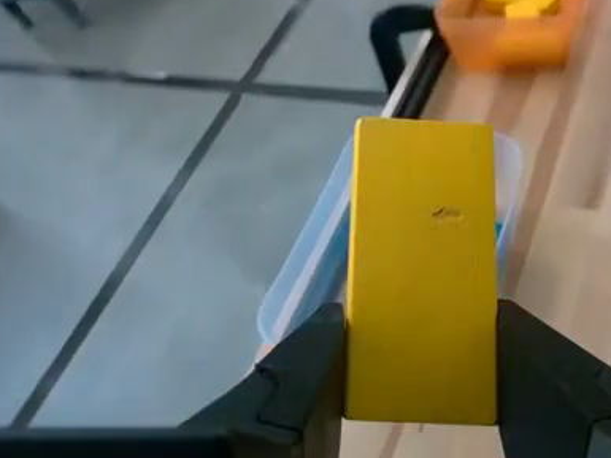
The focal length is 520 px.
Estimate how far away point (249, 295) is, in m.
1.67
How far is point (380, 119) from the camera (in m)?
0.10
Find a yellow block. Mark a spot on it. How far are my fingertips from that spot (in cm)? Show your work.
Where the fingertips would meet: pixel (417, 330), depth ≈ 11.0 cm
Yellow block: pixel (421, 293), depth ≈ 9.4 cm
Ahead = object depth - fingertip depth = 9.4 - 11.0 = -1.6 cm
Right of the fingertips ≈ -0.1 cm
Down from the fingertips ≈ -0.9 cm
Straight-line distance = √(ahead² + right² + down²) = √((-1.6)² + (-0.1)² + (-0.9)²) = 1.8 cm
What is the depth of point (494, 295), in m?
0.09
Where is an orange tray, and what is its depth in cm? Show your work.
Location: (495, 43)
Edge pixels: (437, 10), (581, 10)
Span in the image = 581 - 437 = 144 px
Real span ≈ 13.3 cm
Distance = focal length × real span / span in the image = 520 × 13.3 / 144 = 48.0 cm
